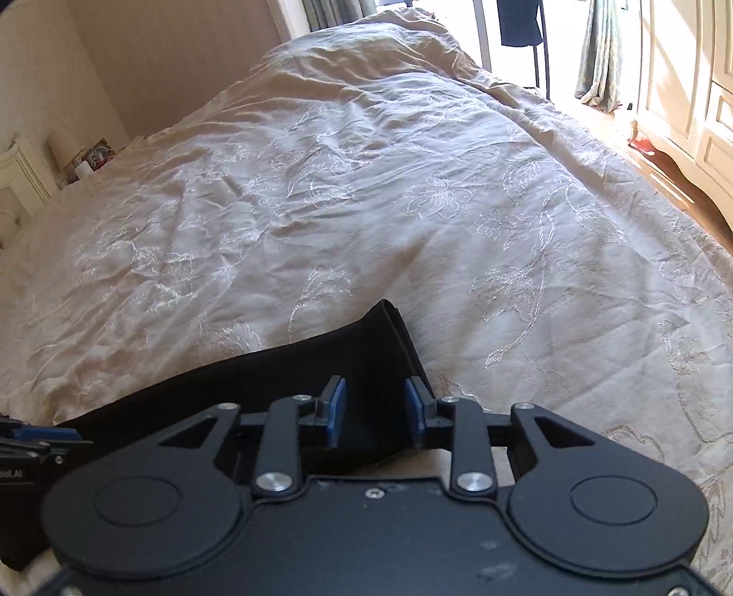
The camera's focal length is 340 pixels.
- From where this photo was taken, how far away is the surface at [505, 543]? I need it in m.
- The surface at [505, 543] sits 0.040 m from the camera.
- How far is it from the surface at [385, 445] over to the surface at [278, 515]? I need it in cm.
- The actual distance between the surface at [385, 445] and the surface at [278, 515] is close to 11.0 cm.
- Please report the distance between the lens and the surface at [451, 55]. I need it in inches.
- The surface at [451, 55] has a depth from the camera of 25.8 in.
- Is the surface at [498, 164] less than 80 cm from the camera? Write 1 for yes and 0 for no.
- 1
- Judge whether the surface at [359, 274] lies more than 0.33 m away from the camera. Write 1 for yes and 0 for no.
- 0
